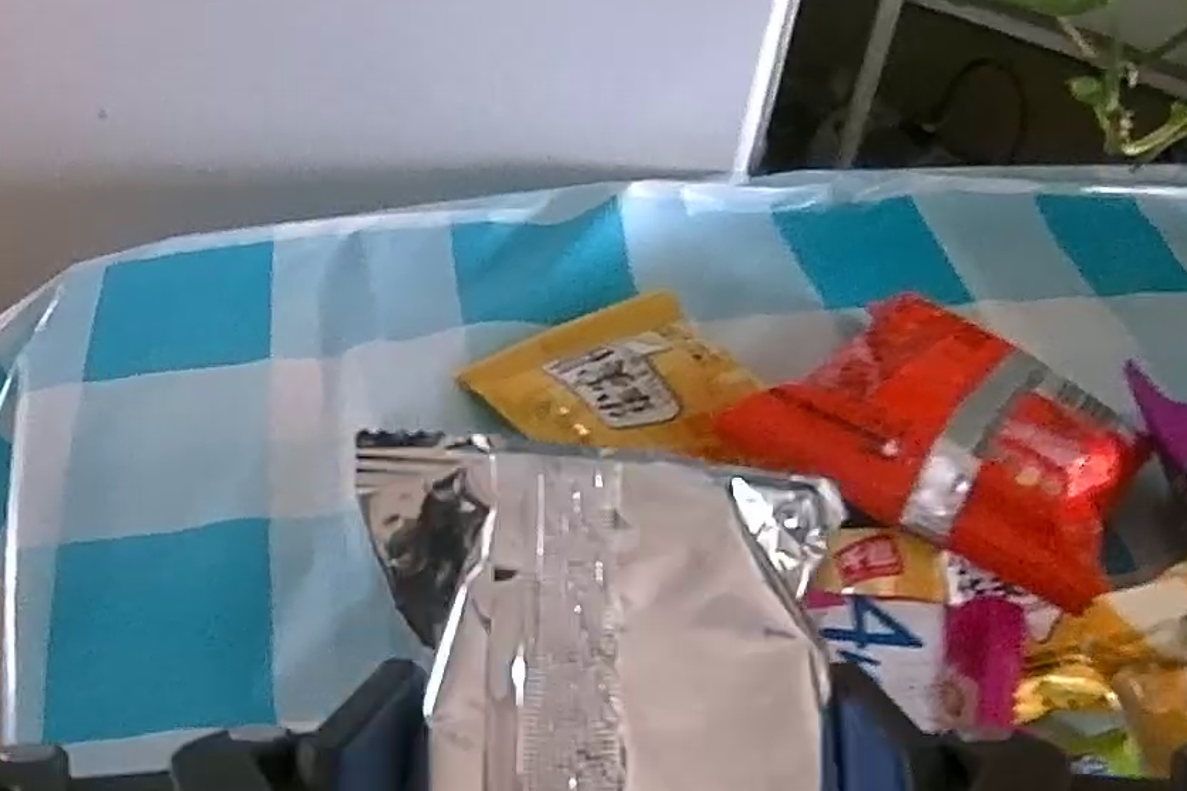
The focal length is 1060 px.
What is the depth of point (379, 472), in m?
0.151
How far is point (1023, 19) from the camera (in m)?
0.557
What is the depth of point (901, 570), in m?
0.222
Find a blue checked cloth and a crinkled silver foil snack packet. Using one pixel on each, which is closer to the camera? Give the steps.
Blue checked cloth: at (143, 437), depth ≈ 25.9 cm
Crinkled silver foil snack packet: at (624, 699), depth ≈ 12.7 cm
Depths: 12.7 < 25.9
Closer: crinkled silver foil snack packet
